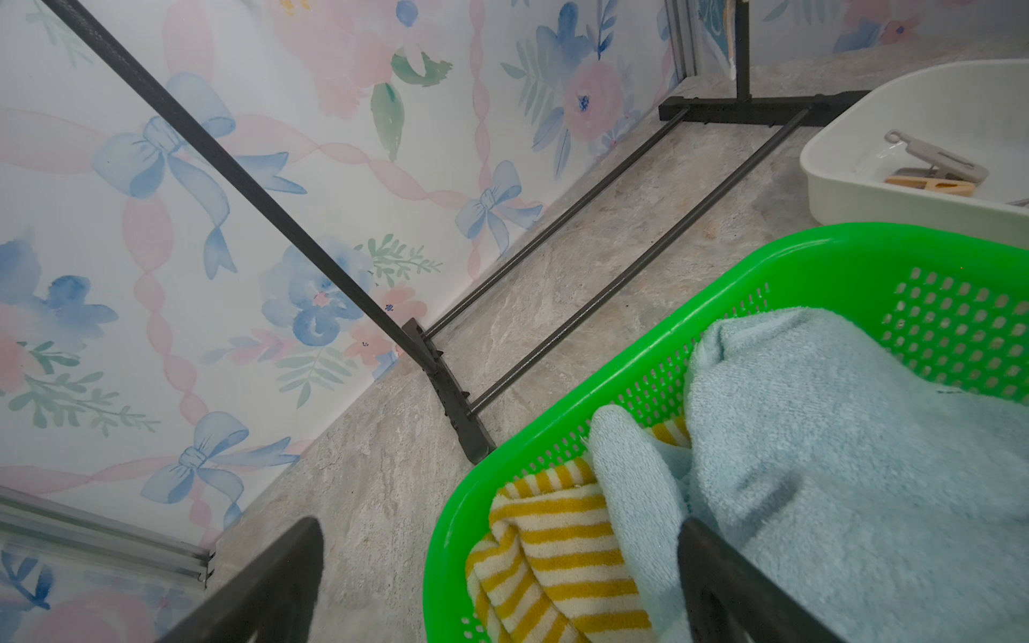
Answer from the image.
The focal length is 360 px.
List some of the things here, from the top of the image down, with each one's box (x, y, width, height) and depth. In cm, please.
black metal rack: [43, 0, 824, 463], 47.6 cm
light blue towel: [590, 309, 439, 334], 13.9 cm
yellow striped cloth: [466, 417, 225, 226], 22.6 cm

